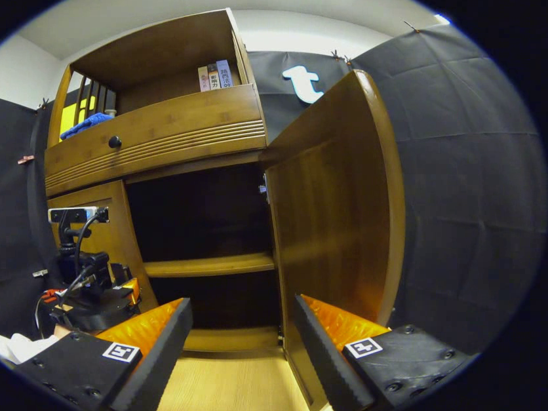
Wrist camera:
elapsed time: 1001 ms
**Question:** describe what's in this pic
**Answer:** A fisheye view from a gripper shows a brown wooden cabinet with its right door open onto dark shelves, dark sheets hanging on the walls, and orange gripper fingers in front.

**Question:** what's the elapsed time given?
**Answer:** The elapsed time is 1001 ms.

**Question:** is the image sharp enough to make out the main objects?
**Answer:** Yes, the main objects are reasonably clear, though the wide lens bends the edges and darkens the corners.

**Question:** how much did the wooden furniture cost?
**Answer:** Can't tell, the photo doesn't show a price.

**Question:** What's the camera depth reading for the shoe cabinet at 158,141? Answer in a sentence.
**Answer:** The distance between the lens and the shoe cabinet at 158,141 is 32.3 cm.

